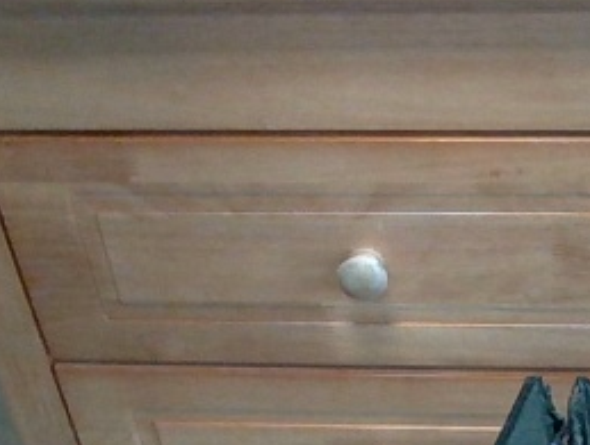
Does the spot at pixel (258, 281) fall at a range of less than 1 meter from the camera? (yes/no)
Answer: Yes
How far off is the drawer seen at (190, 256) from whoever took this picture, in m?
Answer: About 0.490 meters
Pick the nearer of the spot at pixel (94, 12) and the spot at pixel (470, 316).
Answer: The spot at pixel (94, 12)
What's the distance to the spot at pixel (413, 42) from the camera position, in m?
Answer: About 0.395 meters
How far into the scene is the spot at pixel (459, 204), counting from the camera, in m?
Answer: About 0.439 meters
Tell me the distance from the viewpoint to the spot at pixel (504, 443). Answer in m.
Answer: About 0.084 meters
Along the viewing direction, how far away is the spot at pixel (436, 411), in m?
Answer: About 0.522 meters
